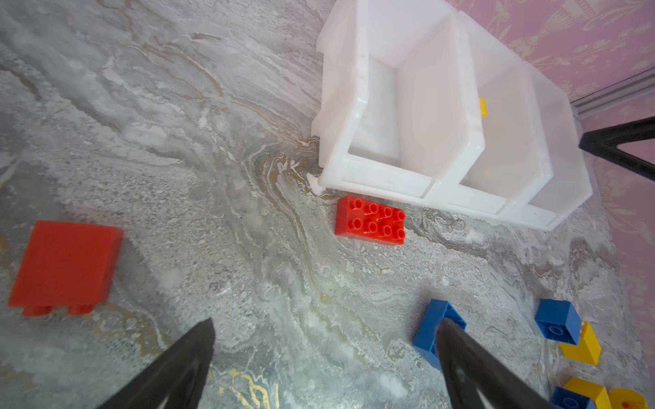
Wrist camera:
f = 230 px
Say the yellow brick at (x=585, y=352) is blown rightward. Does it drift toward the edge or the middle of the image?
the edge
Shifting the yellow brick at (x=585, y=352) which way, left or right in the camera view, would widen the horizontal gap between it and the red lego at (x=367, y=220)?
right
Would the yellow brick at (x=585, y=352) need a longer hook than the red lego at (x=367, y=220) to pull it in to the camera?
yes
